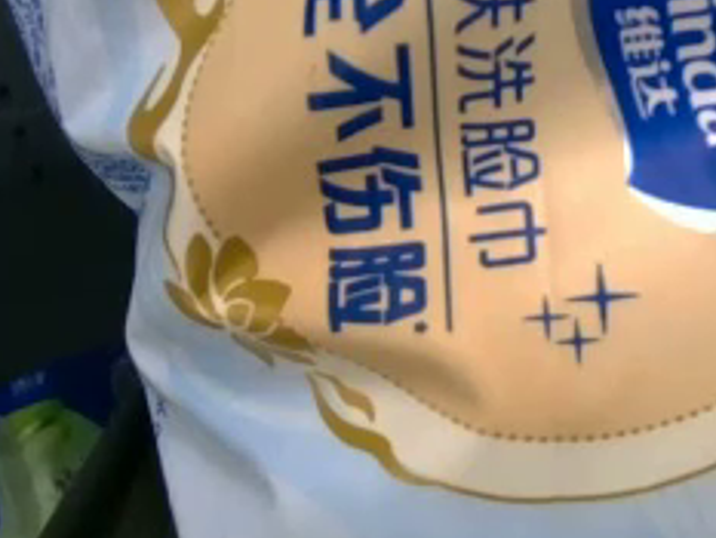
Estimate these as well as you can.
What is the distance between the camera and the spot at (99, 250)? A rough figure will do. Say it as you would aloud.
four hundred eighty-three millimetres
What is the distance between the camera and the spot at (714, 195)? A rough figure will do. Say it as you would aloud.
seventy-two millimetres
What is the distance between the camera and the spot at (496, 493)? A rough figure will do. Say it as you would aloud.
seventy-six millimetres
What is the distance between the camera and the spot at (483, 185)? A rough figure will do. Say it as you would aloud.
seventy-three millimetres
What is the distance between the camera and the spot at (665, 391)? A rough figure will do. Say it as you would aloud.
seventy-four millimetres
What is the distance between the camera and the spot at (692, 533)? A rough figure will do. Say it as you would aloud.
seventy-six millimetres
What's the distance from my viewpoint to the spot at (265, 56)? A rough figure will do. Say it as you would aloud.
seventy-three millimetres
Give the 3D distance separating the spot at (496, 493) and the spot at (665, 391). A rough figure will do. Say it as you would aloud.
fifteen millimetres
